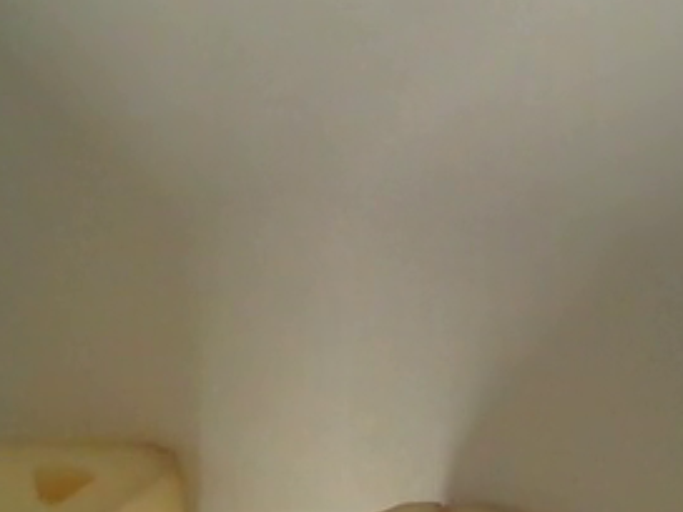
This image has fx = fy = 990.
[request] Find the depth of the spot at (x=345, y=86).
[reply] 88 mm.
[request] Give me the range from the camera to the spot at (x=475, y=222).
[reply] 82 mm.
[request] What's the camera depth reading for the spot at (x=237, y=498)?
[reply] 116 mm.
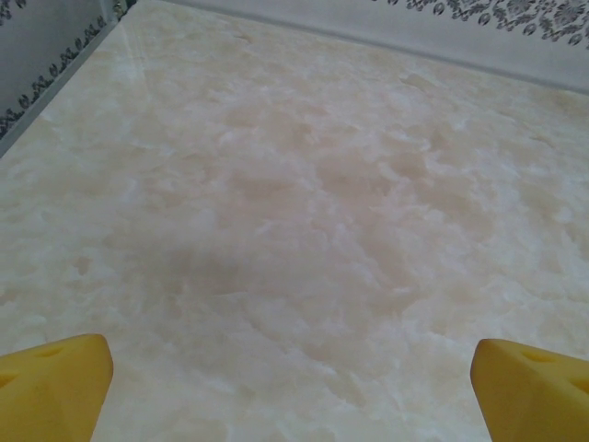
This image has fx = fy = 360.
[request] Find the depth of the spot at (x=98, y=162).
[reply] 311 mm.
[request] Give me the range from the camera to the spot at (x=54, y=101).
[reply] 343 mm.
[request] What's the camera depth reading for the spot at (x=479, y=305)?
[reply] 280 mm.
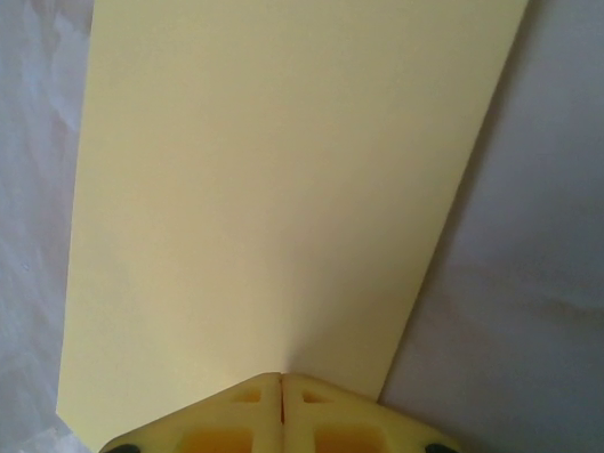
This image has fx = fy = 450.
[request] Find the depth of the spot at (x=517, y=11).
[reply] 57 mm.
[request] Give me the range from the camera to the spot at (x=426, y=188).
[reply] 68 mm.
[request] What's the camera depth reading for the spot at (x=403, y=283)?
[reply] 73 mm.
